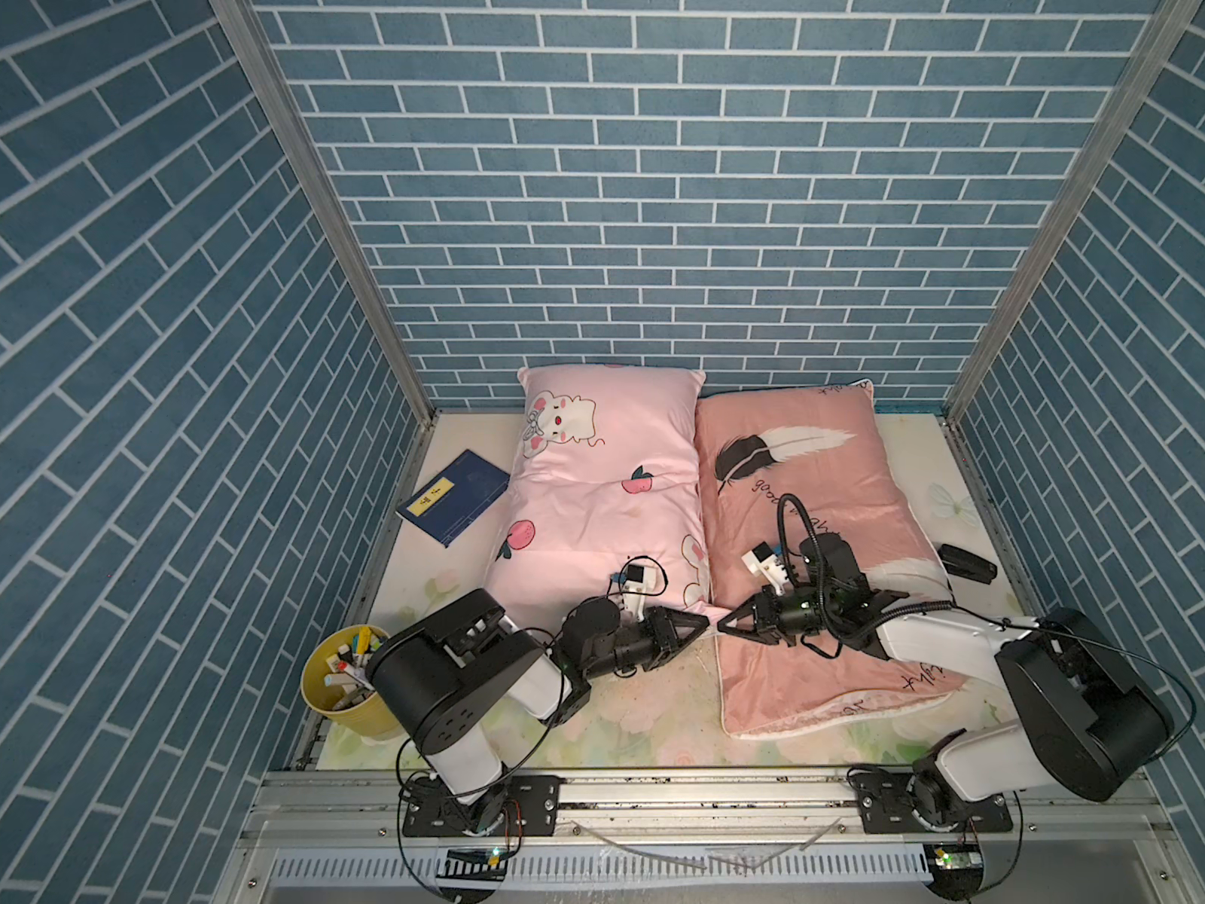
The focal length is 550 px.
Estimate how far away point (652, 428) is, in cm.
104.2
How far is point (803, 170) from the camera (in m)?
0.872
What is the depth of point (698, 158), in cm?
85.8
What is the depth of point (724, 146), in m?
0.847
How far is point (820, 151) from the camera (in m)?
0.851
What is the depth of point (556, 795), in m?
0.756
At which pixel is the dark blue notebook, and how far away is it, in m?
(462, 490), 1.089 m
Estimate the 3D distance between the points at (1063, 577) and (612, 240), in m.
0.961
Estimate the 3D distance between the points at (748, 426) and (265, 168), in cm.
86.9
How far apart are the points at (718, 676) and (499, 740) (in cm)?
33.6
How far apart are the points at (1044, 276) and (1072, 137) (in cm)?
22.3
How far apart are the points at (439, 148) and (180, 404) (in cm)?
50.7
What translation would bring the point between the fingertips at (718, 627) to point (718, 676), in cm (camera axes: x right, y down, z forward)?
0.2, 8.5, 3.1
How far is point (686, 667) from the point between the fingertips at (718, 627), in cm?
10.5
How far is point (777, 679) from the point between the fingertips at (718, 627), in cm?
12.6
